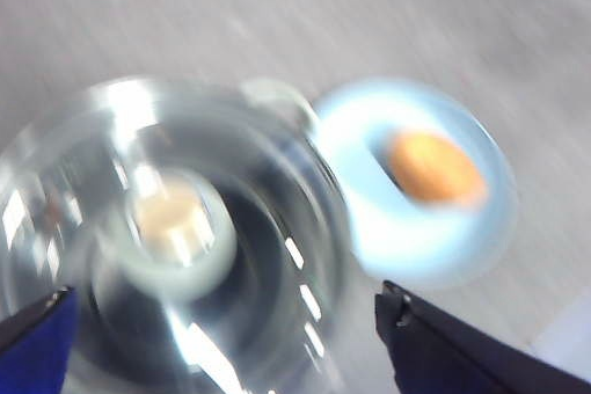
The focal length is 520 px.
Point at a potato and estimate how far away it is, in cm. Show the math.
Position in the image: (438, 166)
Edge pixels: (395, 134), (466, 205)
Size in pixels = √((466 − 395)² + (205 − 134)²) = 100 px
Actual size ≈ 8.9 cm
Depth = focal length × actual size / size in pixels = 520 × 8.9 / 100 = 46.3 cm
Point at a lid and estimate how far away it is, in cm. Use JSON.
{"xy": [161, 262], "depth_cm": 29.6}
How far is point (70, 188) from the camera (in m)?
0.377
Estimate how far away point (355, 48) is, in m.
0.570
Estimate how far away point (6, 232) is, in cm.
34.7
